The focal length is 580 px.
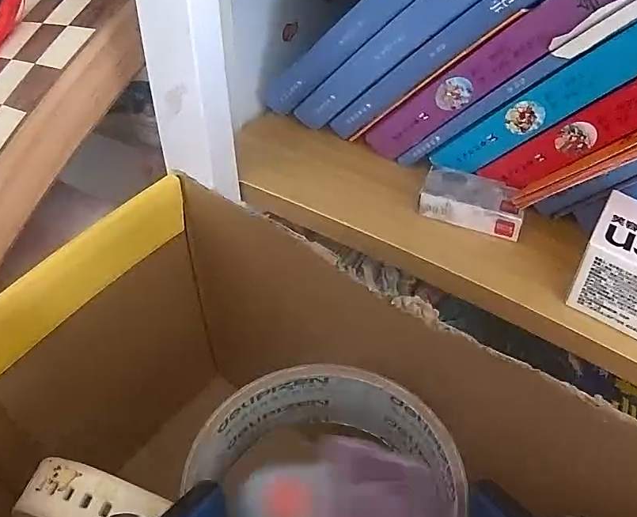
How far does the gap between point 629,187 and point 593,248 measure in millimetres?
51

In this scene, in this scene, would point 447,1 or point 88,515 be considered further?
point 447,1

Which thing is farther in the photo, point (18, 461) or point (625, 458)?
point (18, 461)

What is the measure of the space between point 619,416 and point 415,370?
0.064 meters

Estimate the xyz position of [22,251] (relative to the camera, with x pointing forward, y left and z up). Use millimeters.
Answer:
(358, 196, 10)

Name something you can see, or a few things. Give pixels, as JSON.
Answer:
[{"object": "clear tape roll", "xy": [324, 506]}]

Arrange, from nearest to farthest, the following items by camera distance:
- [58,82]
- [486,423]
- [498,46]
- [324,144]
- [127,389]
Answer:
[486,423], [127,389], [498,46], [58,82], [324,144]

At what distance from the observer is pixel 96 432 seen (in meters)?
0.222

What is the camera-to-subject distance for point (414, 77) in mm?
311

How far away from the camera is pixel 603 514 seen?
0.484ft

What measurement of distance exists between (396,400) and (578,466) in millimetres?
61

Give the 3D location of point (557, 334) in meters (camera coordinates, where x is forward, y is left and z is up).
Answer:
(0.257, -0.111, -0.033)

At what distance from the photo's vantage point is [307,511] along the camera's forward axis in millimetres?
119

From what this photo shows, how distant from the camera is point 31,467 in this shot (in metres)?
0.196

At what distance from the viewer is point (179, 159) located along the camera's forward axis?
1.061 ft

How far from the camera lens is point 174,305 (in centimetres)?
23.4

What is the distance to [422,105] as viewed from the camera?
0.316 meters

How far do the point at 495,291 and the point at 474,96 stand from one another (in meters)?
0.104
